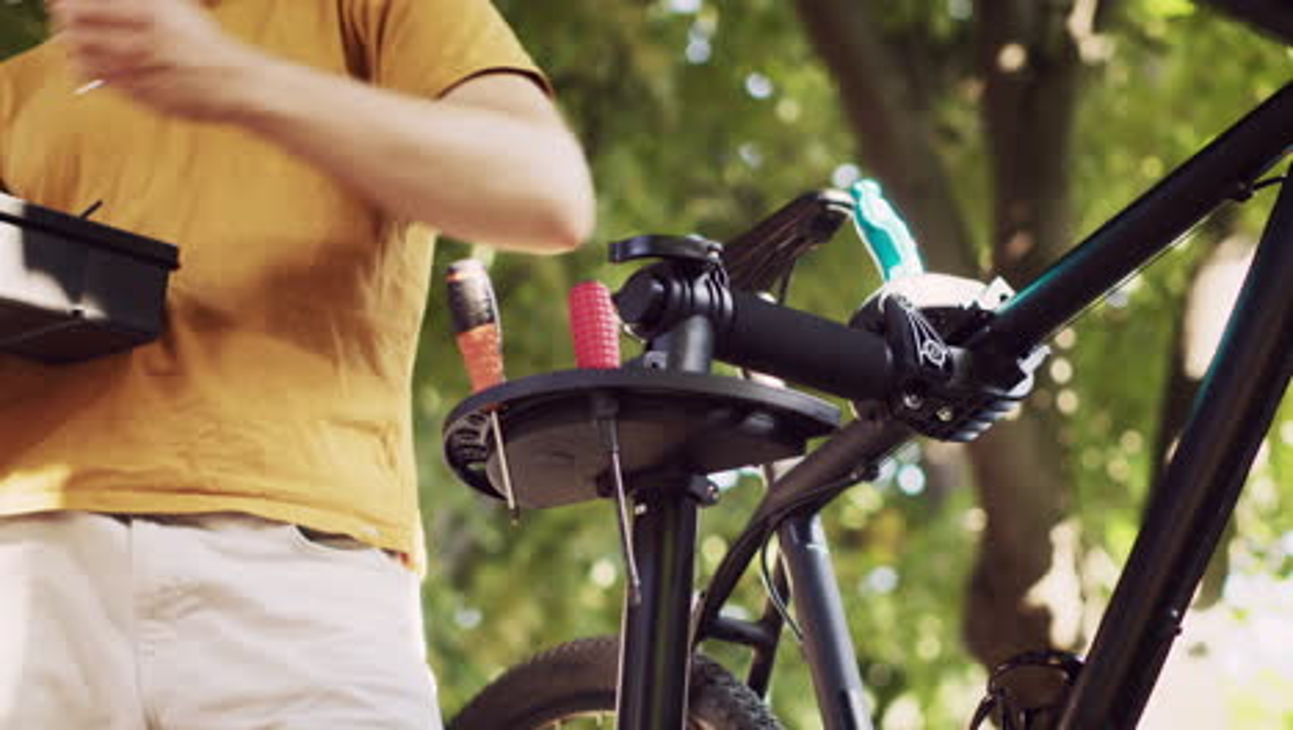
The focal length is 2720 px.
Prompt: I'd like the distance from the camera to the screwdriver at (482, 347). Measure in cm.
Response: approximately 193.3 cm

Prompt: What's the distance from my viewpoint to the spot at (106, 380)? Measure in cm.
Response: approximately 176.5 cm

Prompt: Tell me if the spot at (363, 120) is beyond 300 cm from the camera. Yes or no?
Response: no

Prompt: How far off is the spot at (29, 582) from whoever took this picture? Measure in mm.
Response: approximately 1736 mm

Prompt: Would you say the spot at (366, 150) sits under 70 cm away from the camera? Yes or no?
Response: no

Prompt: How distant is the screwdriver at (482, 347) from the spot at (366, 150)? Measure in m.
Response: approximately 0.350 m

